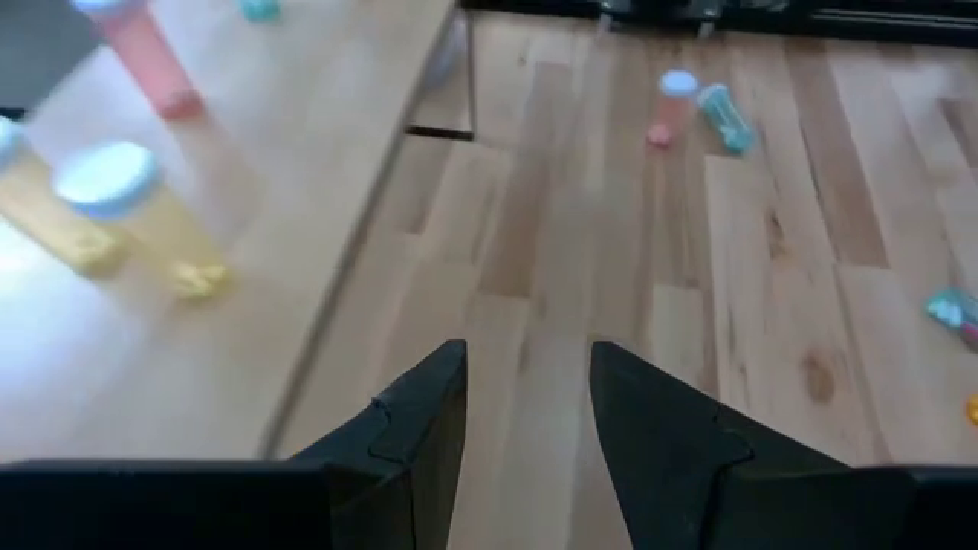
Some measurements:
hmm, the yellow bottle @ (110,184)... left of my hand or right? The answer is left.
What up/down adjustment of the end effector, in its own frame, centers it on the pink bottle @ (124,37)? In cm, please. It's 8.2 centimeters up in the gripper's frame.
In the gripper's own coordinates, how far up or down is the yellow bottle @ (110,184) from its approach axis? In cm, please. The gripper should go 3.2 centimeters up.
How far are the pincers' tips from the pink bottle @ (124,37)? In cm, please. Approximately 24.4 centimeters.
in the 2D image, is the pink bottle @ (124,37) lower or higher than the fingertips In the 2D image, the pink bottle @ (124,37) appears higher than the fingertips.
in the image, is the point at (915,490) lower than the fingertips Yes.
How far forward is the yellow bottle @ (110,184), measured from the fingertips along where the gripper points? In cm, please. That'd be 5.0 centimeters.
